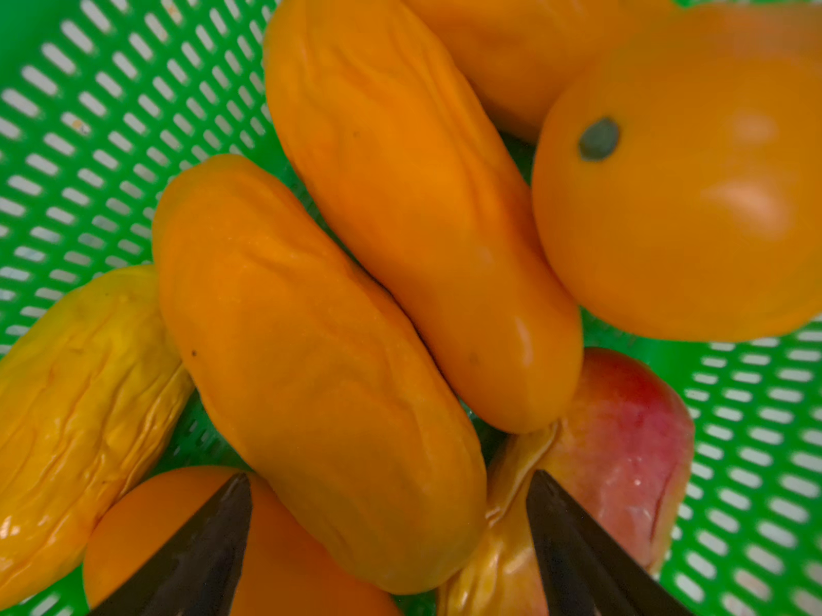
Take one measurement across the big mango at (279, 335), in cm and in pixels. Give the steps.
True span ≈ 13.1 cm
Edges: (161, 200), (471, 553)
Apparent span = √((471 − 161)² + (553 − 200)²) = 470 px
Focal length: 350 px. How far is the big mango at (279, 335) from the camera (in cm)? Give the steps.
Distance = focal length × true span ÷ apparent span = 350 × 13.1 ÷ 470 = 9.8 cm
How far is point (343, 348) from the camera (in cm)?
9.2
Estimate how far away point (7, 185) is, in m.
0.096
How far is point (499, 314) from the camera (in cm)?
9.7
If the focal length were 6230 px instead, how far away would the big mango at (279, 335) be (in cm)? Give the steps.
Distance = focal length × true span ÷ apparent span = 6230 × 13.1 ÷ 470 = 173.6 cm
